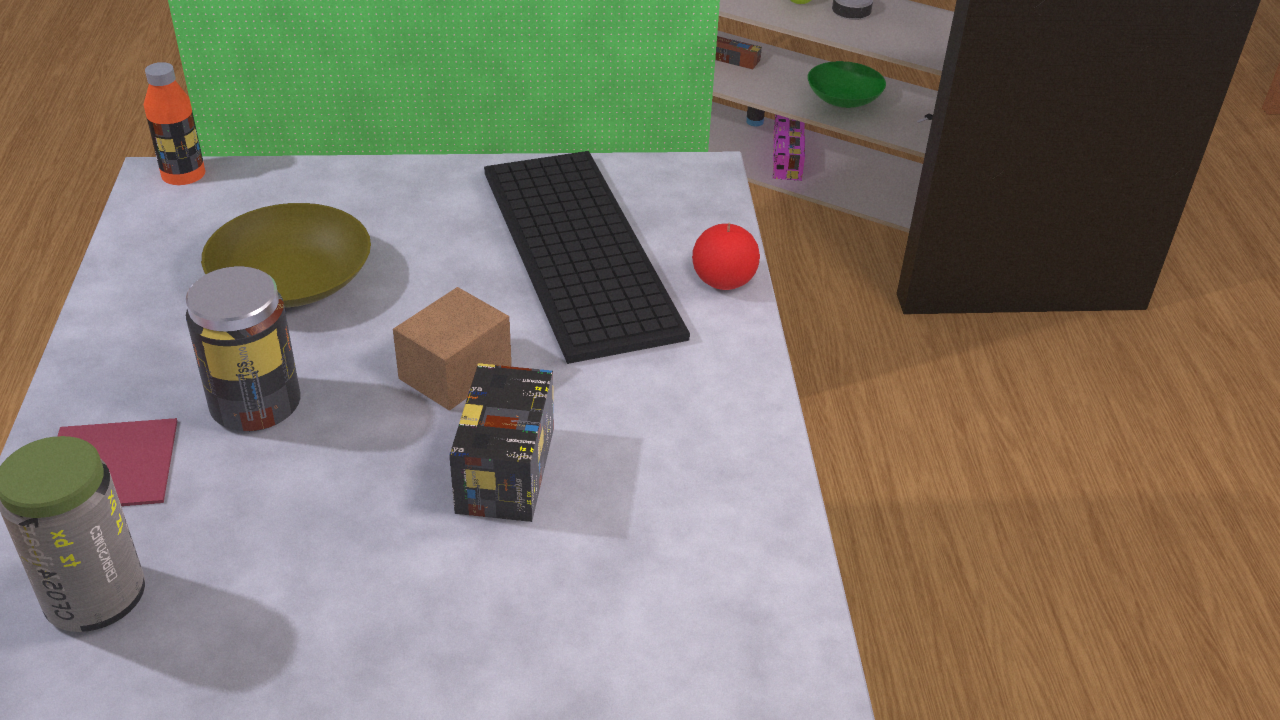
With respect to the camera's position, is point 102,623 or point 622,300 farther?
point 622,300

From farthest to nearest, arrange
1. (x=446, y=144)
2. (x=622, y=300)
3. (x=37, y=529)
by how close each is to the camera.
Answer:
1. (x=446, y=144)
2. (x=622, y=300)
3. (x=37, y=529)

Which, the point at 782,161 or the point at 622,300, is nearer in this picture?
the point at 622,300

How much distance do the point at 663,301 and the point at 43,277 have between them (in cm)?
183.0

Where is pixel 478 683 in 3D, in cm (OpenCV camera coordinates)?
(-12.6, 25.2, 101.8)

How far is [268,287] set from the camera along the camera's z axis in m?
1.164

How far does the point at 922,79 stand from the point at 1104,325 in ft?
3.383

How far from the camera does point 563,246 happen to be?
143.2 centimetres

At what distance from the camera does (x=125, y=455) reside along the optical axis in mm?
1186

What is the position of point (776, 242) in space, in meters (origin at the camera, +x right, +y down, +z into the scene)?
(0.299, -0.258, 2.866)

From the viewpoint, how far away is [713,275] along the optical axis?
1371mm

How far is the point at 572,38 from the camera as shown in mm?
1874

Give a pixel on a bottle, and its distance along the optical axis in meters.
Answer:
(172, 127), 1.473 meters

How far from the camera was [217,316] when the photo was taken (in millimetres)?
1131

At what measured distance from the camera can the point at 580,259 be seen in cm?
141.0

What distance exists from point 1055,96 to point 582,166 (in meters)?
1.186

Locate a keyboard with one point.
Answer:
(584, 258)

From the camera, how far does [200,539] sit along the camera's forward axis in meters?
1.119

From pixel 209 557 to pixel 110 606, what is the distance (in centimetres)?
9.5
